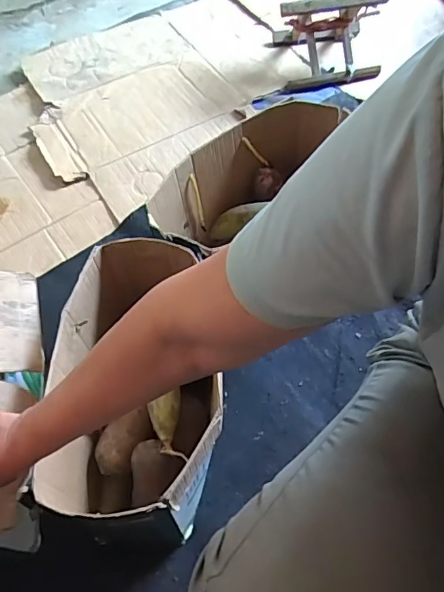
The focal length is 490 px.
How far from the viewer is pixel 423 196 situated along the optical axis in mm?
208

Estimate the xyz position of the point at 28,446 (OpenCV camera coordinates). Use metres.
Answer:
(-0.181, 0.140, 0.455)

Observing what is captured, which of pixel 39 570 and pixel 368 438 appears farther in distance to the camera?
pixel 39 570

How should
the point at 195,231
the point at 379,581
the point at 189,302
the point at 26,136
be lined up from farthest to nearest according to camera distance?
the point at 26,136 → the point at 195,231 → the point at 189,302 → the point at 379,581

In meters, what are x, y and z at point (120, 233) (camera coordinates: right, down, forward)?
(-0.218, -0.133, 1.046)

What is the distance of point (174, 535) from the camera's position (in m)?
0.715

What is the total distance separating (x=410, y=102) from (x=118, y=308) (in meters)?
0.604

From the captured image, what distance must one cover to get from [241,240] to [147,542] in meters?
0.583

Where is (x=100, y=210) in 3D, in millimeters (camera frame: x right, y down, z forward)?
(-263, -185, 1063)

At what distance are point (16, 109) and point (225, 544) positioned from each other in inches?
48.55

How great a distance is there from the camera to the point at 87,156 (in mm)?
1142

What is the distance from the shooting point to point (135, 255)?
27.68 inches

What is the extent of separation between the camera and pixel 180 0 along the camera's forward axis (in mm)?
1462

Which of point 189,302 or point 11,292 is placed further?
point 11,292

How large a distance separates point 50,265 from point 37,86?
0.559 meters

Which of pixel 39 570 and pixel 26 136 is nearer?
pixel 39 570

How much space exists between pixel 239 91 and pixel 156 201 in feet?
2.041

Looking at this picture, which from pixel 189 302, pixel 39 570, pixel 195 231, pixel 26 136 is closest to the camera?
pixel 189 302

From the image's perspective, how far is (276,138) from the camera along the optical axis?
32.95 inches

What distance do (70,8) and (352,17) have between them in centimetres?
83.5

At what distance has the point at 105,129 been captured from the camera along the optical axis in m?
1.177

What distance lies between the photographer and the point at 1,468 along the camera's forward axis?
465 mm

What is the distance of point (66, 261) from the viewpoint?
1.001 m
